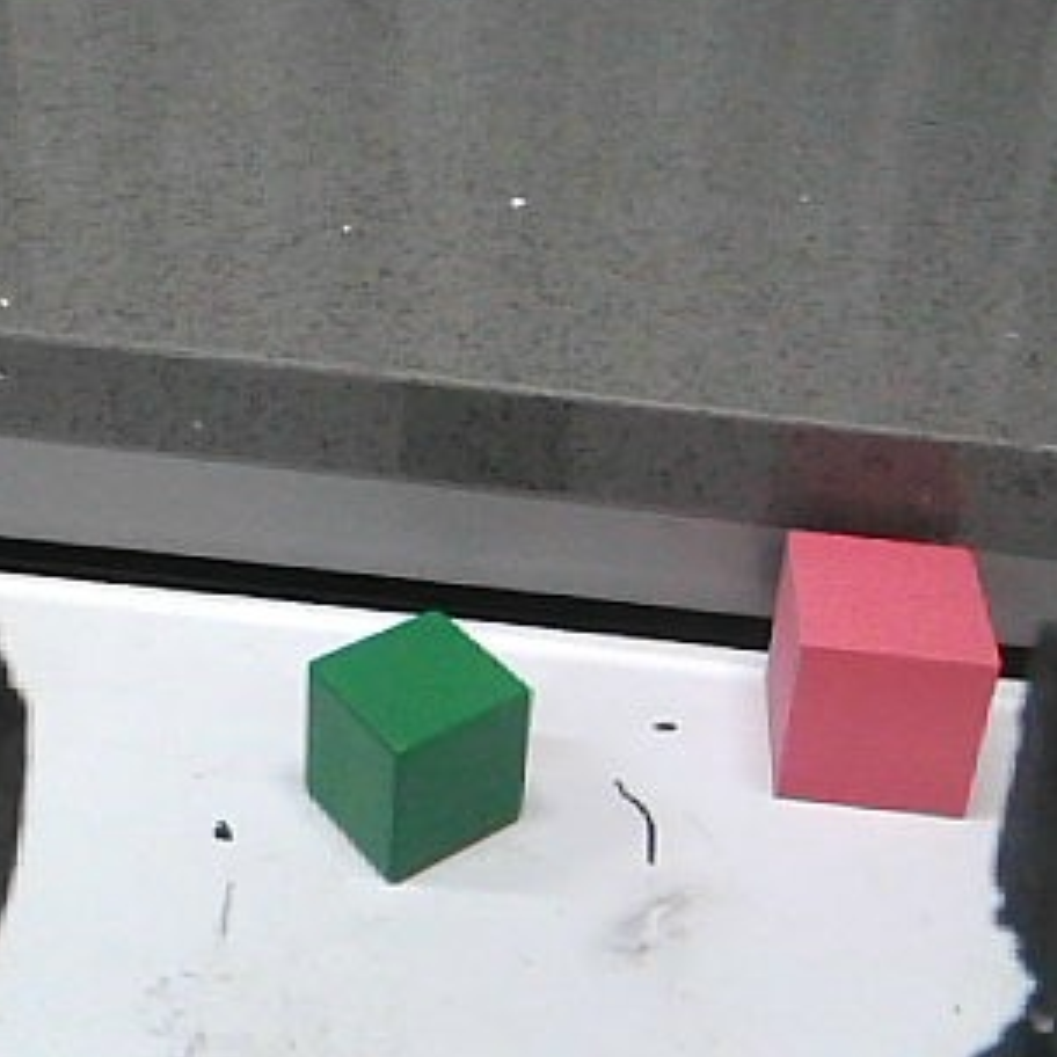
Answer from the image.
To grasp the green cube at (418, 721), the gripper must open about 0.074 m.
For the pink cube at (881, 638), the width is 0.070 m.
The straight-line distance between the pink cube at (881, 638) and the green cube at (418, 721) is 0.141 m.
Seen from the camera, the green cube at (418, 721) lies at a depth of 0.479 m.
